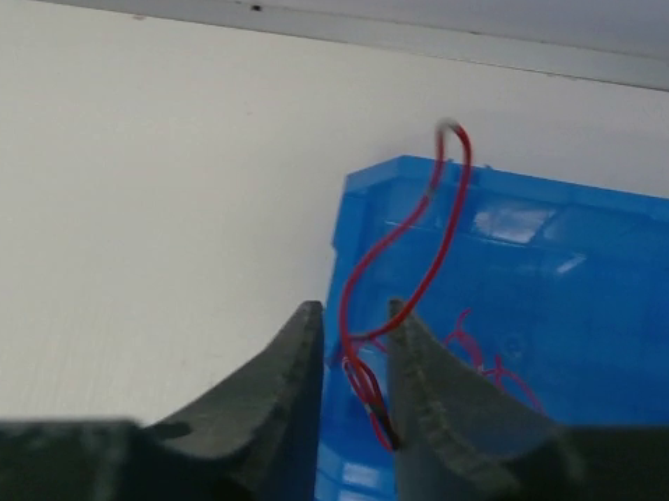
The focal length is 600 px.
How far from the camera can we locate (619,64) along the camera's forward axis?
1.307ft

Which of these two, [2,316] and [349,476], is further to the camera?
[2,316]

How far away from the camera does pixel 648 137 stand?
38.5cm

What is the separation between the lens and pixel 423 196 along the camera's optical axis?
32.6 cm

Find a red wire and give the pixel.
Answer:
(444, 232)

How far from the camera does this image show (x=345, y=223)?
0.344 metres

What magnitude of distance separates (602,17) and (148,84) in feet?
1.033

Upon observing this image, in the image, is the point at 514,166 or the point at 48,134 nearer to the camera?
the point at 514,166

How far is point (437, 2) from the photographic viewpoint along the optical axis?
39.5 cm

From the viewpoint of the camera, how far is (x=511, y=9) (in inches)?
15.17

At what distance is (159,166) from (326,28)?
154 mm

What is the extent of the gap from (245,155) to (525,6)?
0.211 meters

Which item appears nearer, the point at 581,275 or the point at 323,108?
the point at 581,275

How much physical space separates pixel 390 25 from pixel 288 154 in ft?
0.389

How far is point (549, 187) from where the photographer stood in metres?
0.283

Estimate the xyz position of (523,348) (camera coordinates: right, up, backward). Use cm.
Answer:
(11.5, -6.0, -36.6)

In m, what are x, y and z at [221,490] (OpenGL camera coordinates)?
(-0.009, -0.018, -0.045)

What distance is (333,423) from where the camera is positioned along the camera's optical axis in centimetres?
32.3
